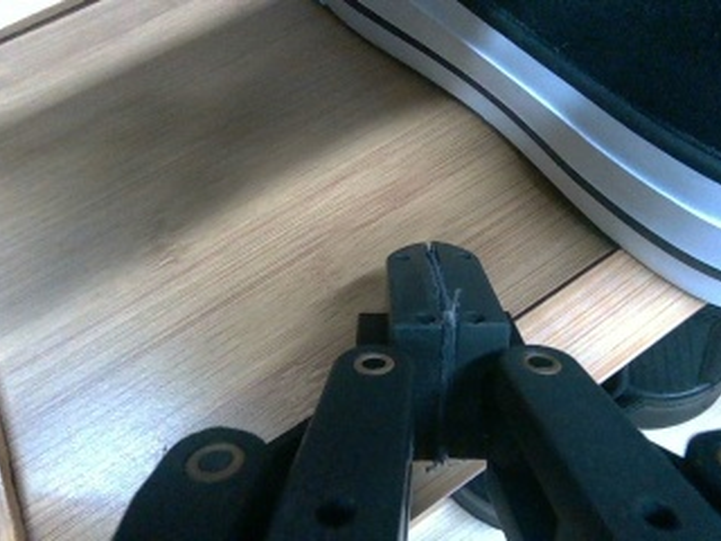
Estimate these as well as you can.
**Question:** Looking at this photo, what's the depth of the point at <415, 258>? I need it in centimetres.
**Answer:** 9.4 cm

**Question:** Which is the more distant of the shelf board seen at <185, 226> and the point at <528, 492>?
**Answer:** The shelf board seen at <185, 226>

**Question:** Please tell me the depth of the point at <86, 131> as seen from the camera. I need it in centimetres.
**Answer:** 15.5 cm

**Question:** Estimate how far from the lens the point at <219, 454> is. I need it in centimetres.
**Answer:** 6.0 cm

